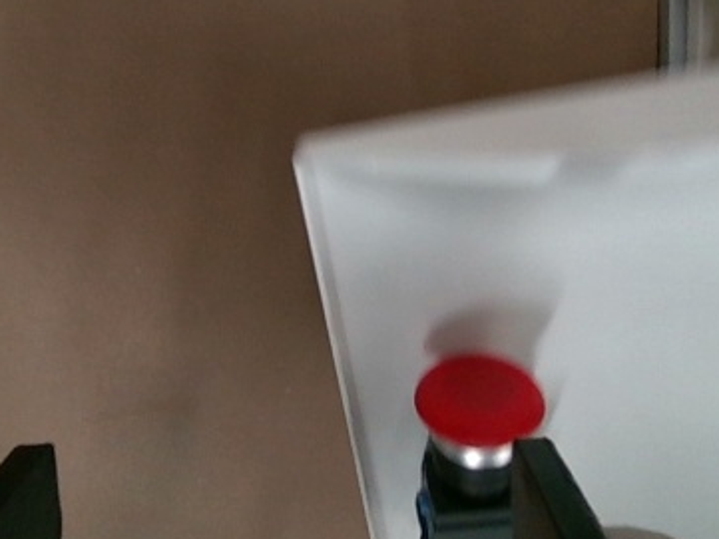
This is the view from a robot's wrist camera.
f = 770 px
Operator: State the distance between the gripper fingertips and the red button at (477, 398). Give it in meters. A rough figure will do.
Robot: 0.09 meters
